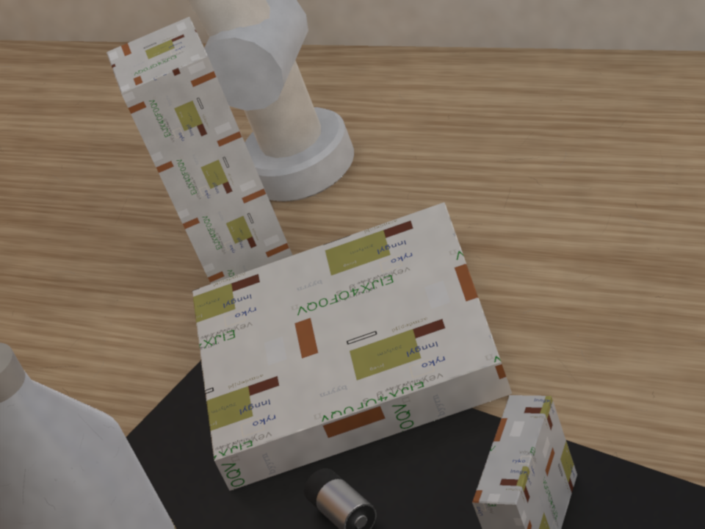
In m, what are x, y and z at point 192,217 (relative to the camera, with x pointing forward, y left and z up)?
(1.340, 0.125, 0.037)

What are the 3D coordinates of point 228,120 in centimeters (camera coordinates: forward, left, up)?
(130.2, 9.4, 11.0)

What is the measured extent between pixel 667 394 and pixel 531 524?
170 mm

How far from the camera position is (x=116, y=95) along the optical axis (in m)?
1.690

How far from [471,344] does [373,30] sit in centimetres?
49.0

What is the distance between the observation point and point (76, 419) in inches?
35.37

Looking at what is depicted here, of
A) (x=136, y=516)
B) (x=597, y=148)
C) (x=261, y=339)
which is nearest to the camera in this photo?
(x=136, y=516)

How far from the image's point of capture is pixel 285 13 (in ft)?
4.600

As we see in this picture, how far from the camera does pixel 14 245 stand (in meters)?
1.541

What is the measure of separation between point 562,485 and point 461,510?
75mm

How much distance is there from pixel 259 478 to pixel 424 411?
12.6 centimetres

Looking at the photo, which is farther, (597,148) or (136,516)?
(597,148)

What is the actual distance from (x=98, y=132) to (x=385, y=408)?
1.900ft

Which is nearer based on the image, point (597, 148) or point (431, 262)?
point (431, 262)

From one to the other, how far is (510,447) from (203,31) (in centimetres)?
77.9

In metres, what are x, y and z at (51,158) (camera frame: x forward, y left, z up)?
(1.637, 0.288, 0.101)

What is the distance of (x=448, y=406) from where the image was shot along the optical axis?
119.3cm

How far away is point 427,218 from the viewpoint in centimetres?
132.4

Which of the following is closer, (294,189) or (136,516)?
(136,516)

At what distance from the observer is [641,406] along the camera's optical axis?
1152 millimetres

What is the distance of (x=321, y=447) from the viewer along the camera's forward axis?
1.197 m

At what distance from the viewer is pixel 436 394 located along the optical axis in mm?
1185

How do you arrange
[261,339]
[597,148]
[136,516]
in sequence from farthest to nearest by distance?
[597,148] > [261,339] > [136,516]
